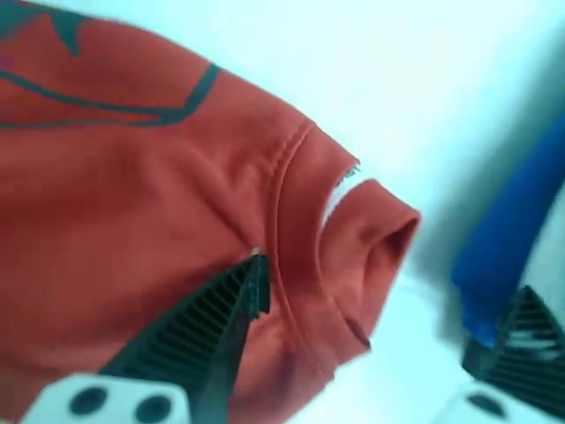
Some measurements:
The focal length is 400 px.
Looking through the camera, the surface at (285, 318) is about 13.4 cm away.
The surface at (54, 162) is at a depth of 12.2 cm.
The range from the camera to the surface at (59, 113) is 12.4 cm.
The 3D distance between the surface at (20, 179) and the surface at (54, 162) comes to 1.1 cm.
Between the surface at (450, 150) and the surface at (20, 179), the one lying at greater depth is the surface at (450, 150).
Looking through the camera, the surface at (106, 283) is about 12.4 cm away.
